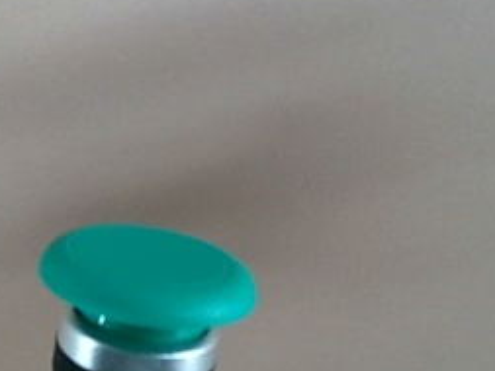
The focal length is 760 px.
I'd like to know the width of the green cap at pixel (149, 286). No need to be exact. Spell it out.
four centimetres
